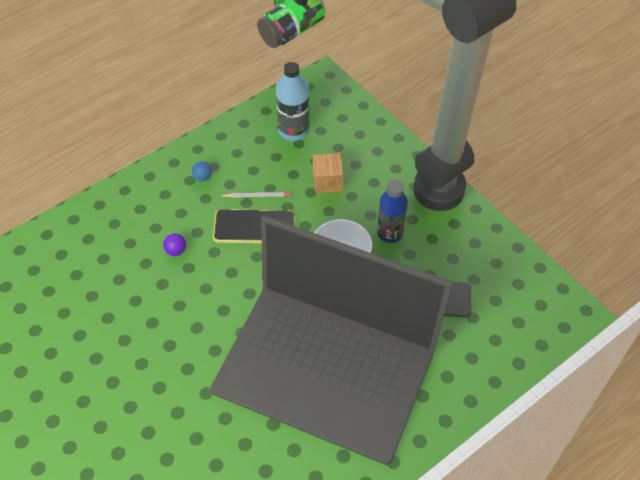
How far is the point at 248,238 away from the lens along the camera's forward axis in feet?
5.38

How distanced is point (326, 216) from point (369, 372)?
342 millimetres

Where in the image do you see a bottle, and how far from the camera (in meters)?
[292,103], 1.694 meters

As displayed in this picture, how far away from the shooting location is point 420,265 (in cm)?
161.6

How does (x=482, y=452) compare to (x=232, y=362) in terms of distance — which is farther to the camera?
(x=232, y=362)

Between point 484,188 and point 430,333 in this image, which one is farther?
point 484,188

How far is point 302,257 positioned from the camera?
1.45m

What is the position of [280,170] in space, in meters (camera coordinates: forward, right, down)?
(1.742, -0.079, -0.138)

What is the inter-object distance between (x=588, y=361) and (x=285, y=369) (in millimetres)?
498

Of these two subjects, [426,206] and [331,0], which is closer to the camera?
[426,206]

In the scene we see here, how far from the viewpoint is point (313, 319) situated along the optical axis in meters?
1.54

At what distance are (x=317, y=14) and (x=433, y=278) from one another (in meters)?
0.71

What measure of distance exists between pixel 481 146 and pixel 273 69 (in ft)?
2.64

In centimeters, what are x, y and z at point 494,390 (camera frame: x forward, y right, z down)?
(147.6, 29.4, 25.4)

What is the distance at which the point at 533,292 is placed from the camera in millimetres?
1584

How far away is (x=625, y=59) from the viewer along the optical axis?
10.526 feet

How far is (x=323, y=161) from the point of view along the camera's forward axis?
168.6 cm

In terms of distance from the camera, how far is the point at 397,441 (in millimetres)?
1413
